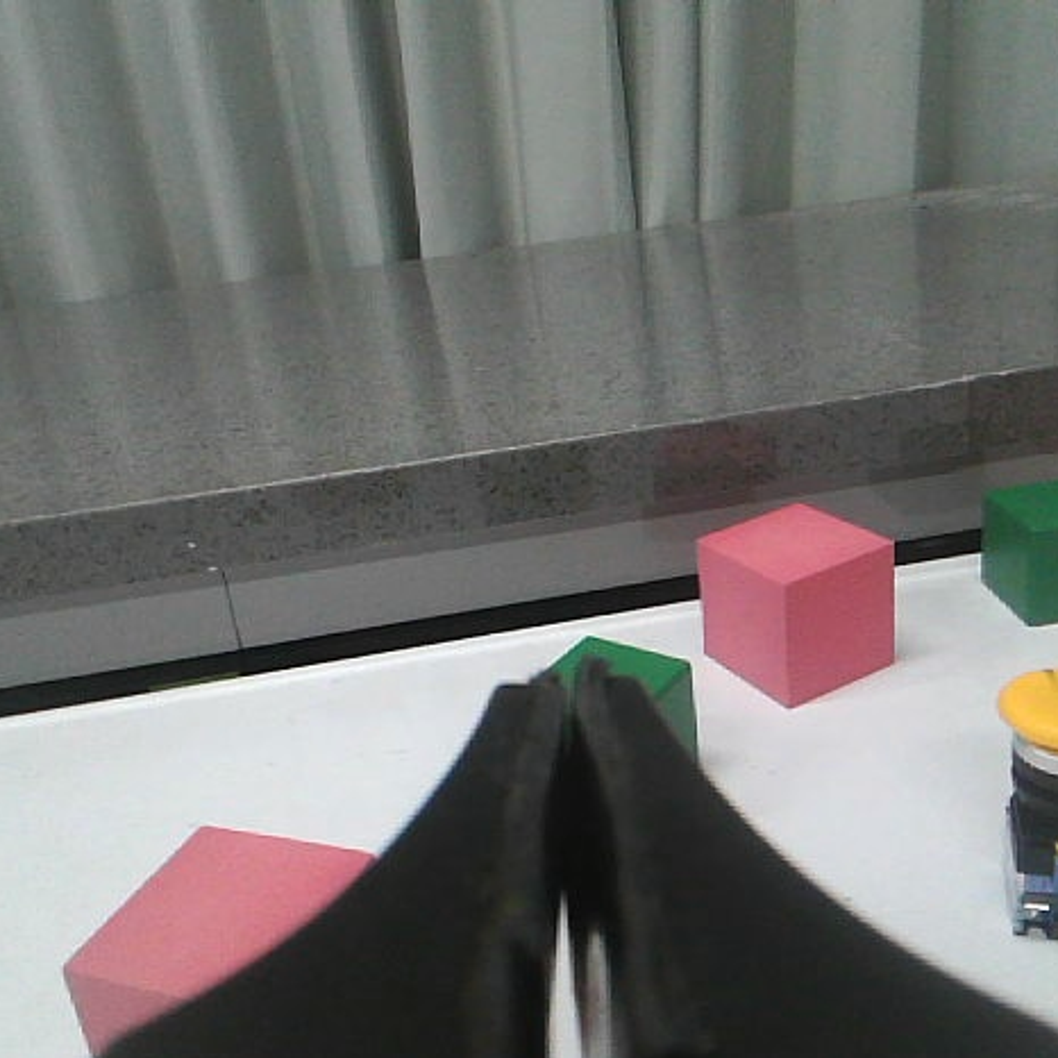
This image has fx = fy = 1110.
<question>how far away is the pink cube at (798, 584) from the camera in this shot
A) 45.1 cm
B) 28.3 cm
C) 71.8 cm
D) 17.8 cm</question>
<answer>A</answer>
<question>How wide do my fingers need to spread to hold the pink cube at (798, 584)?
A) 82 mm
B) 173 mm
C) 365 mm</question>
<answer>A</answer>
